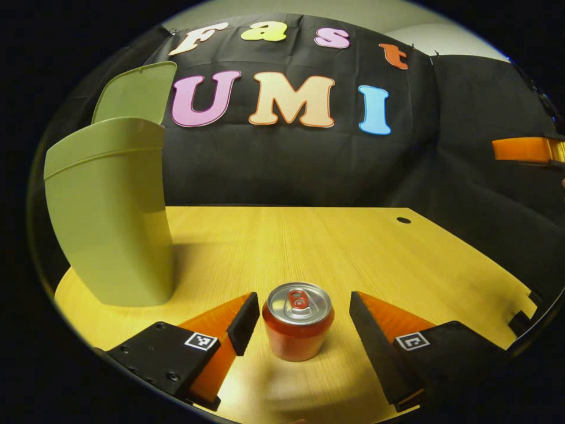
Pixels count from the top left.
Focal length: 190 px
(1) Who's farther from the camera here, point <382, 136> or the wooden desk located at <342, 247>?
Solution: point <382, 136>
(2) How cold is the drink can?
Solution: The photo can't show the can's temperature, so I can't tell.
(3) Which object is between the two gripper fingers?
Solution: A red and silver can
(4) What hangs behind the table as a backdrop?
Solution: A black cloth hangs behind the table, with colourful letters on it.
